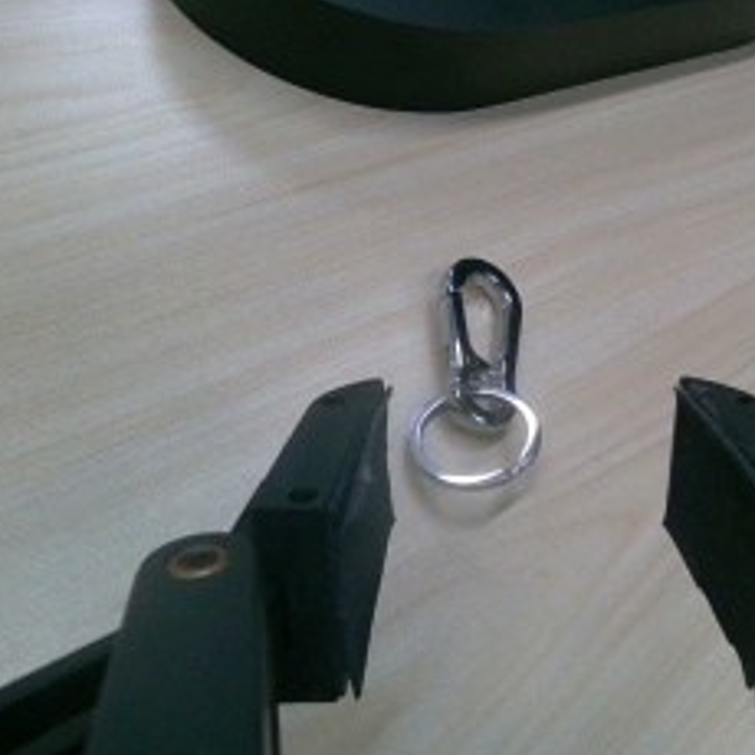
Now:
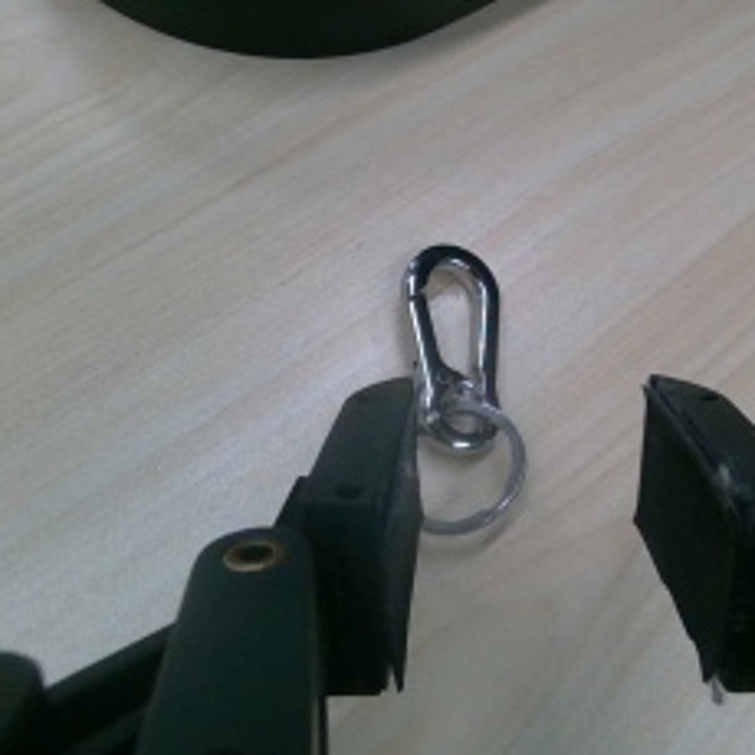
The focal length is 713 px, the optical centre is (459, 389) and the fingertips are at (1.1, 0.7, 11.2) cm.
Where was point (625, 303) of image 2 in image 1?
[626, 339]
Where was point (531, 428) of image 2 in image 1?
[543, 421]
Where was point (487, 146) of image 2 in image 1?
[516, 199]
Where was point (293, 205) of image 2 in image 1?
[349, 212]
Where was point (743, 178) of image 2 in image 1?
[726, 262]
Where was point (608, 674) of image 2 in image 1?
[602, 643]
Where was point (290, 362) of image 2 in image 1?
[334, 333]
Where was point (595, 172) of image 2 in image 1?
[605, 235]
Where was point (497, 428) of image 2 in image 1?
[514, 412]
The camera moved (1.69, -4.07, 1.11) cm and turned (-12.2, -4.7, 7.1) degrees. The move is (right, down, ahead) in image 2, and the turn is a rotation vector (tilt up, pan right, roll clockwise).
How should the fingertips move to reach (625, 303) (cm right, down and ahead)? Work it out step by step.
In image 1: (626, 339)
Lens distortion: small
With the camera's turn undone = (626, 339) rotated by (12.2, 4.7, -7.1) degrees = (680, 153)
Shift in y = 153 − 303 = -150 px
Pixels from centre = 153 − 389 = -236 px
Depth = (focal length × move down − pixels from centre × move ahead) ÷ shift = (713 × (-4.07) − (-236) × 1.11) ÷ (-150) = (-2901.91 − (-261.96)) ÷ (-150) = -2639.95 ÷ (-150) = 17.6 cm
Right of the camera = (x − centre x) × depth ÷ focal length = (625 − 459) × 17.6 ÷ 713 = 4.1 cm
Down from the camera = (y − centre y) × depth ÷ focal length = (303 − 389) × 17.6 ÷ 713 = -2.1 cm
Offset = (right, down, depth) − fingertips = (4.1, -2.1, 17.6) − (1.1, 0.7, 11.2) = (3.0, -2.8, 6.4) cm
Would the fingertips close on that exact spot? no
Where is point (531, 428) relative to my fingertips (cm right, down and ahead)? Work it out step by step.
In image 1: (543, 421)
Lens distortion: small
With the camera's turn undone = (543, 421) rotated by (12.2, 4.7, -7.1) degrees = (599, 253)
Shift in y = 253 − 428 = -175 px
Pixels from centre = 253 − 389 = -136 px
Depth = (focal length × move down − pixels from centre × move ahead) ÷ shift = (713 × (-4.07) − (-136) × 1.11) ÷ (-175) = (-2901.91 − (-150.96)) ÷ (-175) = -2750.95 ÷ (-175) = 15.7 cm
Right of the camera = (x − centre x) × depth ÷ focal length = (531 − 459) × 15.7 ÷ 713 = 1.6 cm
Down from the camera = (y − centre y) × depth ÷ focal length = (428 − 389) × 15.7 ÷ 713 = 0.9 cm
Offset = (right, down, depth) − fingertips = (1.6, 0.9, 15.7) − (1.1, 0.7, 11.2) = (0.5, 0.2, 4.5) cm
Would the fingertips close on that exact spot? no
